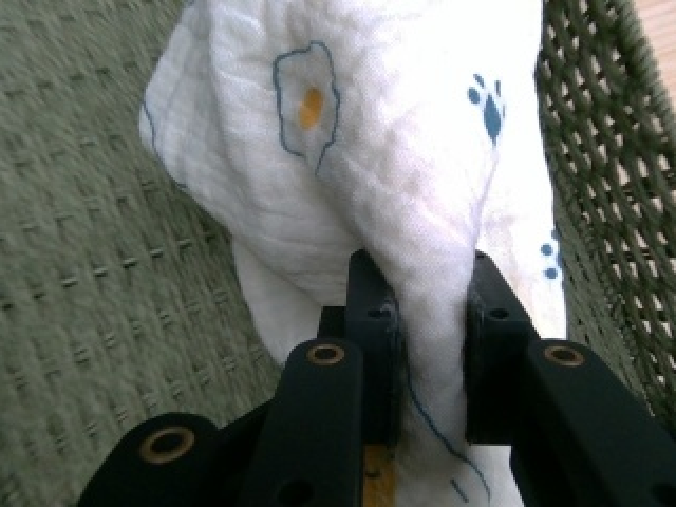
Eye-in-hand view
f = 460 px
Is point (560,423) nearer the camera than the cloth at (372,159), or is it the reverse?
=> point (560,423)
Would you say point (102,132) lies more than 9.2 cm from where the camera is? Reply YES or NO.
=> YES
